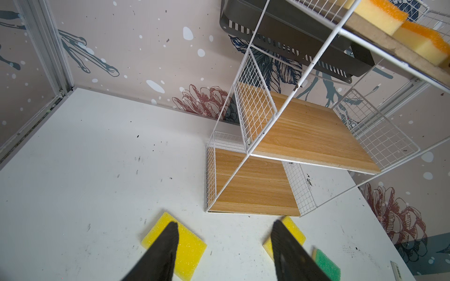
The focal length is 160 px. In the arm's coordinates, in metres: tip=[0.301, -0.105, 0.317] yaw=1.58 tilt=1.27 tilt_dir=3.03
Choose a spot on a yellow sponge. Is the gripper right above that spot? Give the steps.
Yellow sponge: at (187, 245)
Where the gripper would land: below the picture
Error right in the picture ≈ 0.028 m
Error up in the picture ≈ 0.052 m
Picture right, in the arm's axes = (cos(yaw), sin(yaw)) = (cos(1.58), sin(1.58)) = (-0.009, 1.000)
Picture up, in the arm's axes = (-sin(yaw), cos(yaw)) = (-1.000, -0.009)
Move = error right × picture right + error up × picture up = 0.028 × (-0.009, 1.000) + 0.052 × (-1.000, -0.009) = (-0.052, 0.028) m
Goal = tip + move = (0.301, -0.105) + (-0.052, 0.028) = (0.249, -0.077) m
Distance to move = √((-0.052)² + 0.028²) = 0.059 m
Lined up (within 0.02 m)? 0.059 ≥ 0.02, so no
